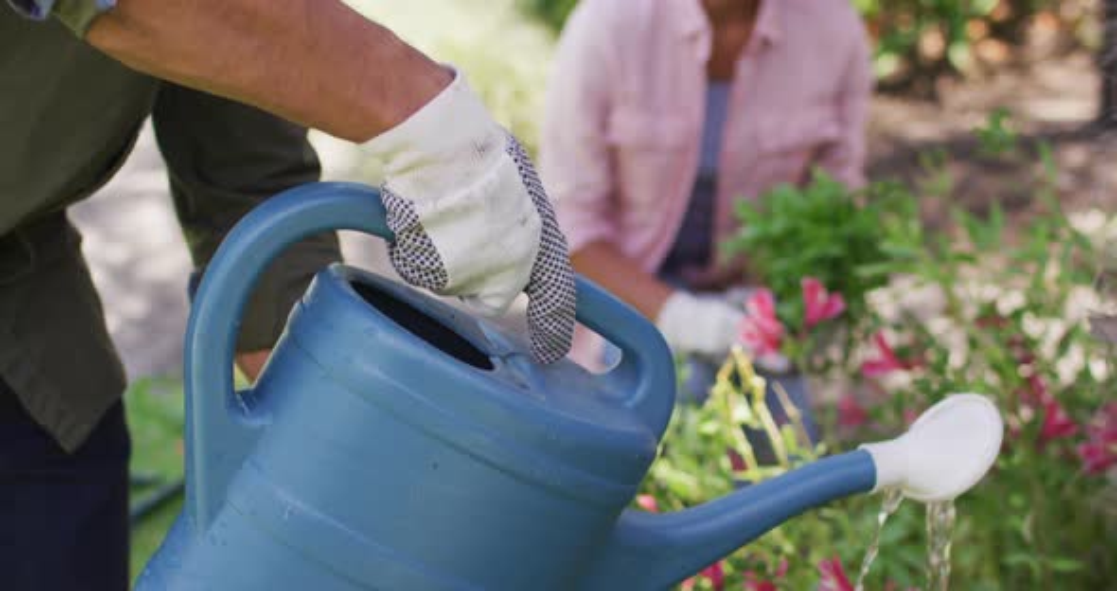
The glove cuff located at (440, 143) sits 5.0 ft from the camera.
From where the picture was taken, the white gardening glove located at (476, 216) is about 5.0 ft away.
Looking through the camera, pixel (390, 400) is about 5.0 ft away.
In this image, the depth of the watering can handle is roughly 5.1 ft.
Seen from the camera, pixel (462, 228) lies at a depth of 5.0 ft.
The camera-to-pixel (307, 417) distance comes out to 5.1 ft.
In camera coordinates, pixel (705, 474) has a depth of 7.0 ft.
